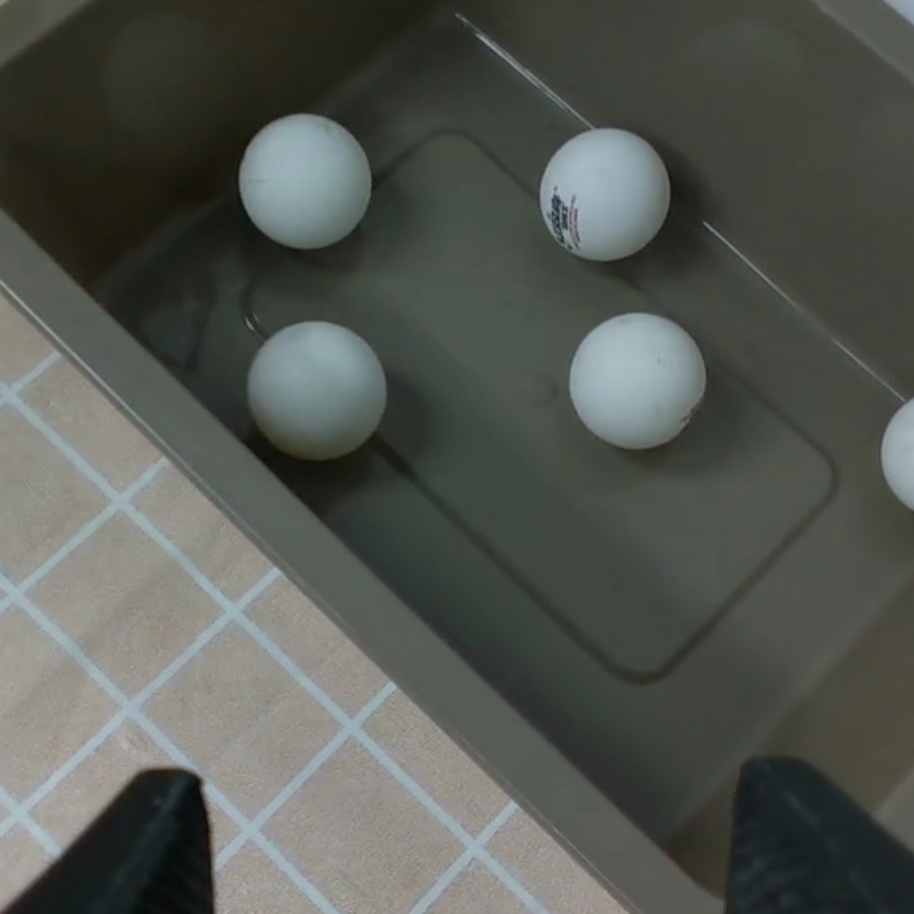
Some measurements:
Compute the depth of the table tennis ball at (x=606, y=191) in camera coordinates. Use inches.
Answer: approx. 17.4 inches
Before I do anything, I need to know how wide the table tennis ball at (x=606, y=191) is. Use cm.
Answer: approx. 4.0 centimeters
